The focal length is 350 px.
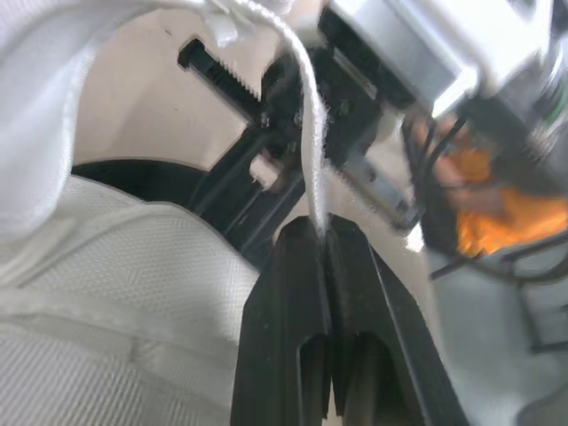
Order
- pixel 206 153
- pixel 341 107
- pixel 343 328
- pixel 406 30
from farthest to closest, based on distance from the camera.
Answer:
pixel 206 153, pixel 341 107, pixel 406 30, pixel 343 328

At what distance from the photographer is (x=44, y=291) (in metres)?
0.074

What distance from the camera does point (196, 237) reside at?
0.111m

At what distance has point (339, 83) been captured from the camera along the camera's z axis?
116mm

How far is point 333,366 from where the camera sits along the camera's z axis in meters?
0.062

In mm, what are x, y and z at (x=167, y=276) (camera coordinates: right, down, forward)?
(-34, 18, 99)

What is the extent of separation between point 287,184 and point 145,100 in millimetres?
101

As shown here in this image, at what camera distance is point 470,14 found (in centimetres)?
7.8

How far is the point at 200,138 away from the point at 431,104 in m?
0.135

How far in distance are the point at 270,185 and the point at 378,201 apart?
1.66 inches

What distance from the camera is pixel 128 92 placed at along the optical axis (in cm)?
17.6

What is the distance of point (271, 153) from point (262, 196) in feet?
0.057

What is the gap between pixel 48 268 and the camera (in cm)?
7.5

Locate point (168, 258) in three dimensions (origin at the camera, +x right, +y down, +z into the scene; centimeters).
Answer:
(-3.5, 1.4, 10.3)

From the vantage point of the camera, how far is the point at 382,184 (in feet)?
0.435

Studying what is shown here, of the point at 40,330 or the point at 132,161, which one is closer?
the point at 40,330

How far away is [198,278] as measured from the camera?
10.2 centimetres

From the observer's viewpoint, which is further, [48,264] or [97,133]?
[97,133]

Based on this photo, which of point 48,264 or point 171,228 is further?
point 171,228

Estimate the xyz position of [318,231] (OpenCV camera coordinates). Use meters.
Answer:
(0.007, 0.004, 0.079)

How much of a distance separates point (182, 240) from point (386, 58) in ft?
0.250

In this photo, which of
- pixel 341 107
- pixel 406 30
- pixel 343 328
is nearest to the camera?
pixel 343 328
